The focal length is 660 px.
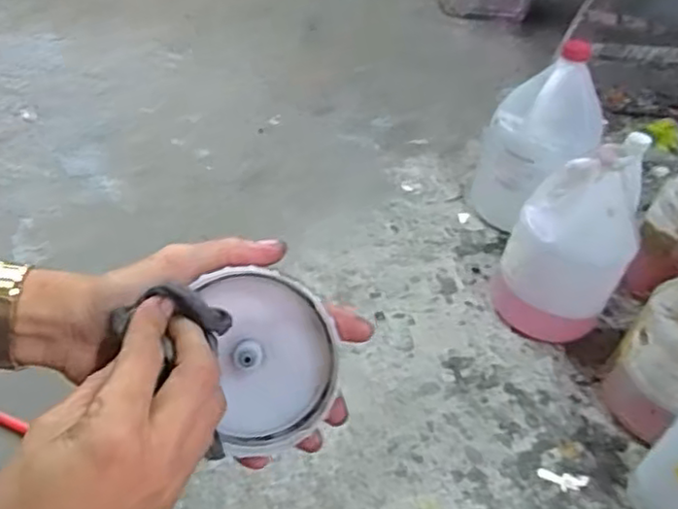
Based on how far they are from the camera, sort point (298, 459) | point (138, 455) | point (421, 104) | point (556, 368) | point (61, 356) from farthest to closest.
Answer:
point (421, 104)
point (556, 368)
point (298, 459)
point (61, 356)
point (138, 455)

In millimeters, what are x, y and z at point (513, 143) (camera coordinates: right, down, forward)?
(276, -180, 1093)

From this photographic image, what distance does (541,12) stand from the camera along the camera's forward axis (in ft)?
6.32

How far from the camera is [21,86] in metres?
1.28

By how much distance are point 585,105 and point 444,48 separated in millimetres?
685

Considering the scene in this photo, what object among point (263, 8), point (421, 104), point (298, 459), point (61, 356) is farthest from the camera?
point (263, 8)

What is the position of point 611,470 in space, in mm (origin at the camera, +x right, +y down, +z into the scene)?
(333, 266, 874)

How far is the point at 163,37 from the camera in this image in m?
1.48

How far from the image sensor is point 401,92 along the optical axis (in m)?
1.45

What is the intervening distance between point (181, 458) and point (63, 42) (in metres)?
1.38

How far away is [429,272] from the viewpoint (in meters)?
1.08

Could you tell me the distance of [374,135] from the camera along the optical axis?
1332 millimetres

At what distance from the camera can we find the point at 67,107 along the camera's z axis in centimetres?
124.0

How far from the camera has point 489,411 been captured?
0.91 m

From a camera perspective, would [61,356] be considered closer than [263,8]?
Yes

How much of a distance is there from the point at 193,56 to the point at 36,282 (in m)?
1.19

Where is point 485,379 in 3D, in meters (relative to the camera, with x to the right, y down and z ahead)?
(0.197, 0.171, 0.946)

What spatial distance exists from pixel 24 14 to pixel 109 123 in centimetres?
51.9

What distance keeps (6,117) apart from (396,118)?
774 mm

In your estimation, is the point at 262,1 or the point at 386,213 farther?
the point at 262,1

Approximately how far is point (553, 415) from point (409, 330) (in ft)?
0.71

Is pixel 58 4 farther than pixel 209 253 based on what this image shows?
Yes

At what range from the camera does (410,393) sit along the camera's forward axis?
2.977 ft
